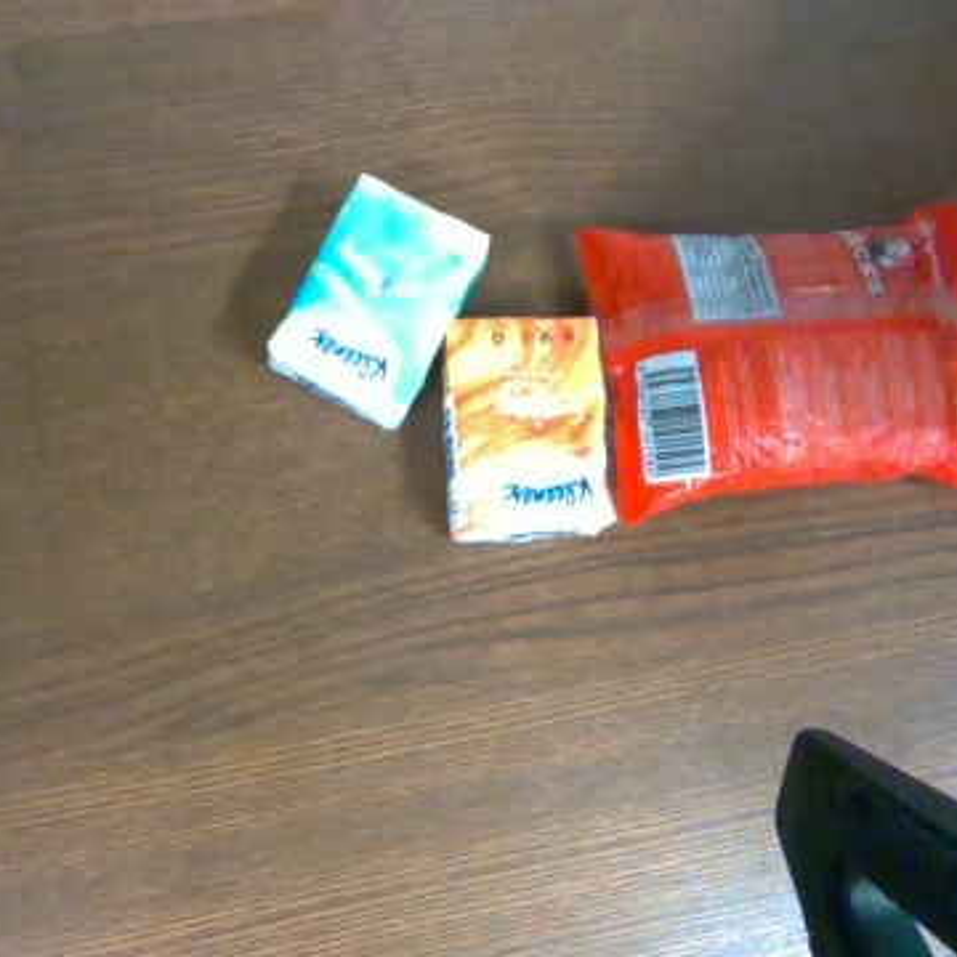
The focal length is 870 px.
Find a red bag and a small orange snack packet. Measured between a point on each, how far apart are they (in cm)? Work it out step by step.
Red bag: at (801, 357), depth ≈ 29.5 cm
Small orange snack packet: at (525, 370), depth ≈ 29.4 cm
Gap in the image plane ≈ 9.6 cm
Depth gap = 29.5 − 29.4 = 0.1 cm
Total distance = √(gap in the image plane² + depth gap²) = √(9.6² + 0.1²) = 9.6 cm
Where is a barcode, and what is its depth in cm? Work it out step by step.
Position in the image: (671, 386)
Edges: (665, 353), (679, 480)
Apparent size = √((679 − 665)² + (480 − 353)²) = 128 px
True size ≈ 4.3 cm
Distance = focal length × true size / apparent size = 870 × 4.3 / 128 = 29.2 cm
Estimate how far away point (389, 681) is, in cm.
29.7
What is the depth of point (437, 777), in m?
0.292
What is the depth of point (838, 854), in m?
0.085
